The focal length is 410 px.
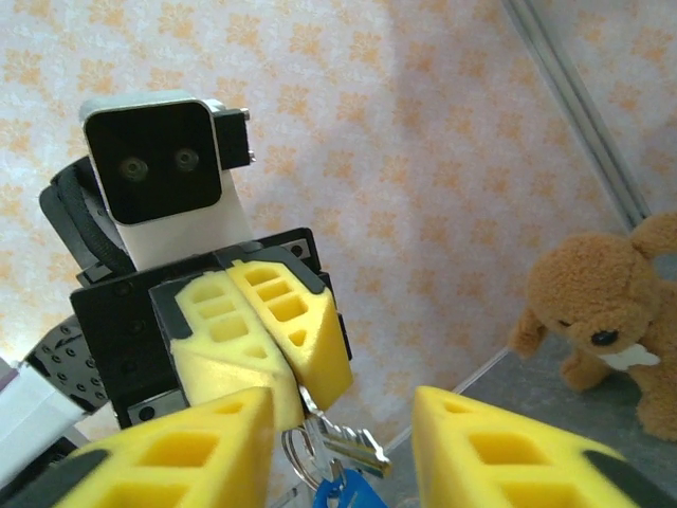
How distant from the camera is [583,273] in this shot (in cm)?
39.3

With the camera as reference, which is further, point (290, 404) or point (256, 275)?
point (256, 275)

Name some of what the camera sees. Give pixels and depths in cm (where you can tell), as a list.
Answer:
- blue tag [341,493]
- keyring [292,450]
- brown plush dog [603,318]: 37.7 cm

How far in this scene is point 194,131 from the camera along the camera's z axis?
0.505ft

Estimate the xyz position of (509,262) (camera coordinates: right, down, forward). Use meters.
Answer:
(0.304, 0.023, 0.752)

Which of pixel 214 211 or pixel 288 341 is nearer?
pixel 288 341

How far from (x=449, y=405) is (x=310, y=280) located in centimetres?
7.4

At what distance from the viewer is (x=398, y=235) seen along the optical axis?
27.81 inches

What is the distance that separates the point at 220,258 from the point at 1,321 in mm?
649

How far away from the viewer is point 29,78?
579mm

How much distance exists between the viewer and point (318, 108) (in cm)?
65.5

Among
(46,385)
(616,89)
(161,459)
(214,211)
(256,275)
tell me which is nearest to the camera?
(161,459)

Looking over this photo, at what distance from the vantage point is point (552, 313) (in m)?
0.42

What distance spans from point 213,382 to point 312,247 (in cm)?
10.0

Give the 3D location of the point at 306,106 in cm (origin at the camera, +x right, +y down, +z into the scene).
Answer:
(-5.8, -22.7, 65.2)

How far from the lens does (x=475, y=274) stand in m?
0.74

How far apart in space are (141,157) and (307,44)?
56.9 centimetres

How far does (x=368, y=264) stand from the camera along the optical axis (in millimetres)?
703
